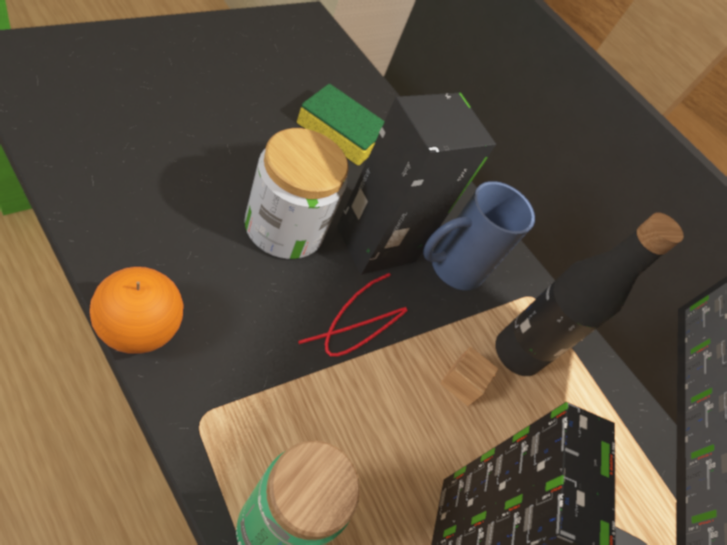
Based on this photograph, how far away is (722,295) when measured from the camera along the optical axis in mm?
519

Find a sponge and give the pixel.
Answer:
(342, 122)

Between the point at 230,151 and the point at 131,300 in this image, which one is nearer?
the point at 131,300

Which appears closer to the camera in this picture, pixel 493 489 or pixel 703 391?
pixel 493 489

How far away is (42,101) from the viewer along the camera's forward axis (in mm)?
635

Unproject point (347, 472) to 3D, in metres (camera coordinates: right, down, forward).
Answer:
(-0.010, 0.129, 0.374)

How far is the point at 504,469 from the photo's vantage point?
42.8cm

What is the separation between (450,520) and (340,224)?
1.081 ft

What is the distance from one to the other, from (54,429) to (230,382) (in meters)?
0.96

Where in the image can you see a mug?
(479, 235)

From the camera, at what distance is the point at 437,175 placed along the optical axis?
1.734 ft

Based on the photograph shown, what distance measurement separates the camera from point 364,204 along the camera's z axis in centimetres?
60.2

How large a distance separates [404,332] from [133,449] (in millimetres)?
942

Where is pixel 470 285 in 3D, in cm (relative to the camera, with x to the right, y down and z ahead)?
(12.3, 1.5, 66.9)

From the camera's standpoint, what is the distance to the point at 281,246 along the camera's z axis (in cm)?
59.8

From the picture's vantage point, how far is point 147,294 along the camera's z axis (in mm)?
474

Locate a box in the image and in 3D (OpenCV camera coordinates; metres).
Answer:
[413,179], at (0.044, -0.084, 0.520)

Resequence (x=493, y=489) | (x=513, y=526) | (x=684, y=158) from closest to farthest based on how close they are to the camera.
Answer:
(x=513, y=526) < (x=493, y=489) < (x=684, y=158)

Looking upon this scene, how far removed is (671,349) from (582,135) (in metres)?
0.36

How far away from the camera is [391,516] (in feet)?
1.65
